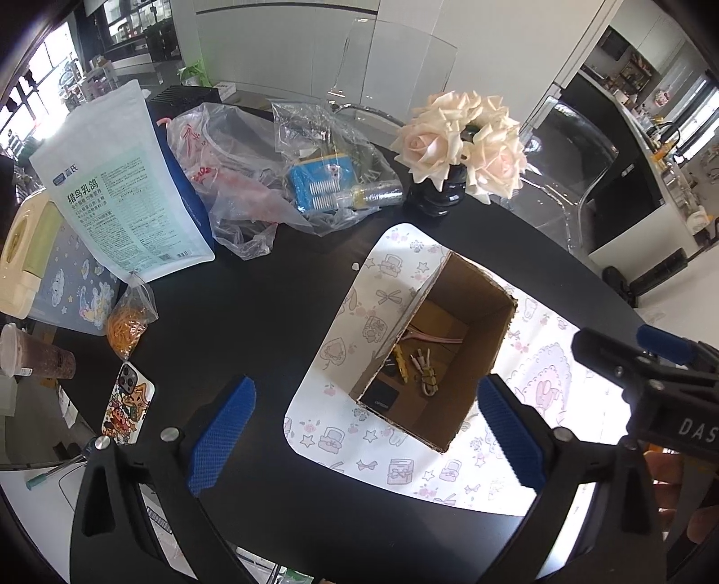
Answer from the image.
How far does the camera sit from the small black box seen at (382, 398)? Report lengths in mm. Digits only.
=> 342
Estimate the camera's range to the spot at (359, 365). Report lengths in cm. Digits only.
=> 38.2
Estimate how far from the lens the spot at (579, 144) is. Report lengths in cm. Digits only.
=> 82.2
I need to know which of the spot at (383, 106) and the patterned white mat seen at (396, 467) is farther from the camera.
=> spot at (383, 106)
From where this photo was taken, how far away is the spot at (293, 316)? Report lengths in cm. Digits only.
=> 38.9
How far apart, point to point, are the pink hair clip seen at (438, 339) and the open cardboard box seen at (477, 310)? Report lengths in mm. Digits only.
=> 72
